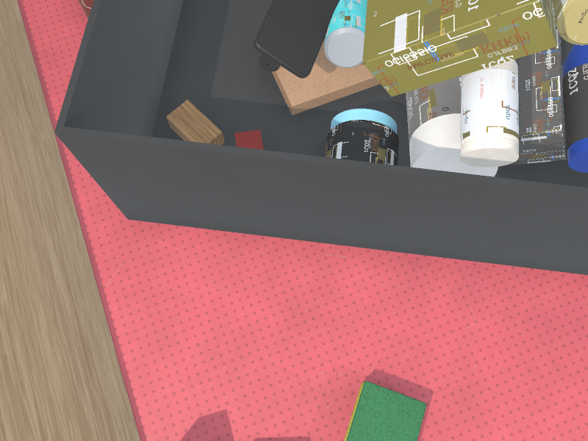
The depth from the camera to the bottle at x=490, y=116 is 488 mm.
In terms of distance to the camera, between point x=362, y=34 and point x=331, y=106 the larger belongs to point x=331, y=106.
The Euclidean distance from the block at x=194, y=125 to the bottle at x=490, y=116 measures 347 mm.
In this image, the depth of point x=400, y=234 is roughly 587 mm.
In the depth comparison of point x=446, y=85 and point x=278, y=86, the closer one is point x=446, y=85.
